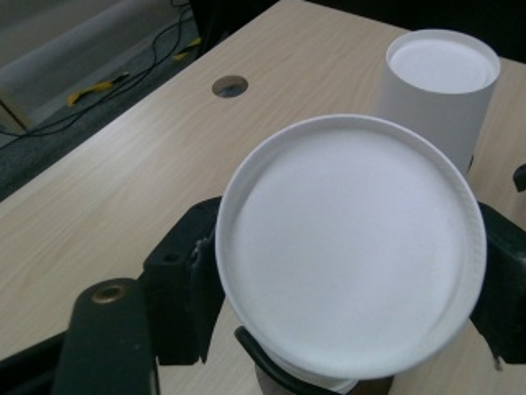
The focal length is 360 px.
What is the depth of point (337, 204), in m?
0.078
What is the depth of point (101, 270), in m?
0.326
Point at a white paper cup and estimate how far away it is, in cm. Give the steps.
Position in the image: (441, 71)
Edges: (382, 77), (485, 111)
Span in pixels = √((485 - 382)² + (111 - 77)²) = 108 px
Real span ≈ 5.2 cm
Distance = focal length · real span / span in pixels = 360 · 5.2 / 108 = 17.3 cm
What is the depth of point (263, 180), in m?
0.080
